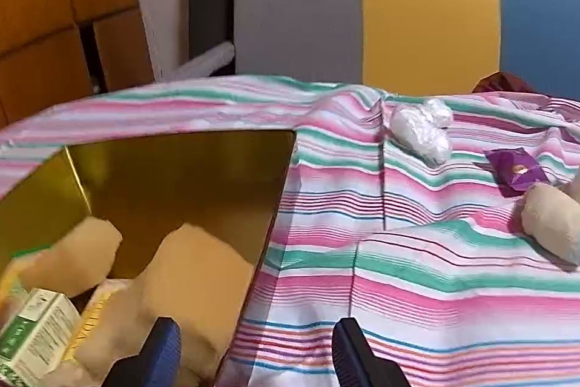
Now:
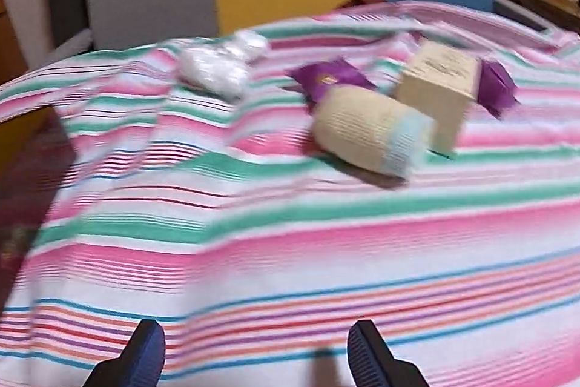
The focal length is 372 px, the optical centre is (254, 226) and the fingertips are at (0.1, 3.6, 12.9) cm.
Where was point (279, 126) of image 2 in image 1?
[485, 202]
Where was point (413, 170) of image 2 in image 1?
out of view
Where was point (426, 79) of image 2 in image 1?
out of view
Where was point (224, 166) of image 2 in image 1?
[462, 231]
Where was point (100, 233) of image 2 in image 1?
[373, 270]
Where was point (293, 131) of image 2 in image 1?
[501, 211]
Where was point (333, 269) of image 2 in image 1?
[544, 326]
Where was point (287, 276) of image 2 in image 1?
[518, 327]
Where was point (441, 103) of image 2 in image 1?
out of view
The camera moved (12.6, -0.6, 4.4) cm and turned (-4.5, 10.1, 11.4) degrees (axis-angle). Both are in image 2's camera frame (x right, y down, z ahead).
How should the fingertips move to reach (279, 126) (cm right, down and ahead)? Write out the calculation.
Same point in image 1: (485, 202)
Lens distortion: too large to triangulate
Depth by eye: about 27.0 cm
Right of the camera: about 1.9 cm
Down from the camera: about -7.4 cm
From the fingertips = (right, down, depth) - fingertips = (1.9, -7.4, 27.0) - (0.1, 3.6, 12.9) = (1.8, -11.0, 14.1) cm
Between the fingers? no
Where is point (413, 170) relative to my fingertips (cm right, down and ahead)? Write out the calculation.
Same point in image 1: out of view, so can't triangulate
Depth by eye: about 20.5 cm
Right of the camera: about 9.5 cm
Down from the camera: about -3.3 cm
From the fingertips = (right, down, depth) - fingertips = (9.5, -3.3, 20.5) - (0.1, 3.6, 12.9) = (9.4, -6.9, 7.6) cm
Between the fingers? no
